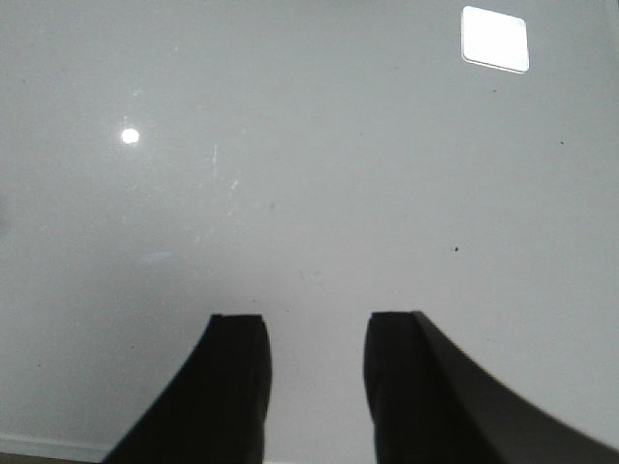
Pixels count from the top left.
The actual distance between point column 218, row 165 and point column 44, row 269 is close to 140 millimetres.
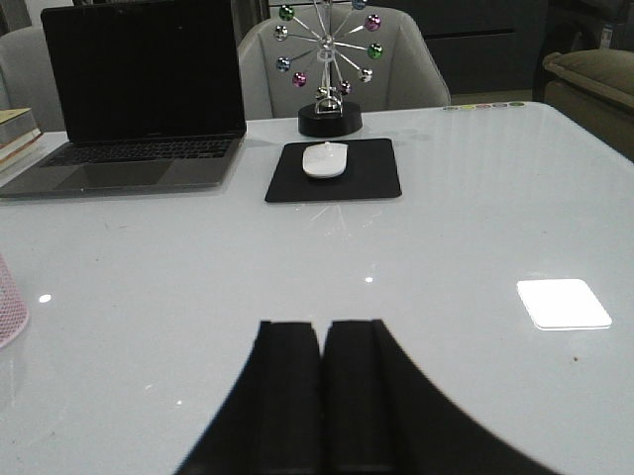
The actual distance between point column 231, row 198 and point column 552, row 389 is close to 407 millimetres.
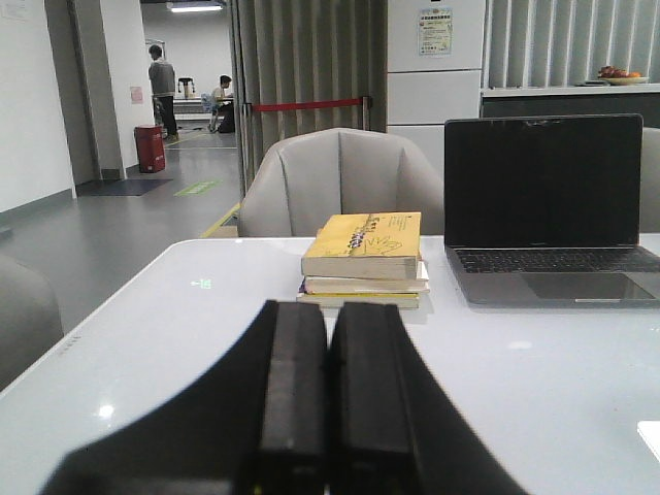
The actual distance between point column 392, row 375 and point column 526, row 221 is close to 779 millimetres.
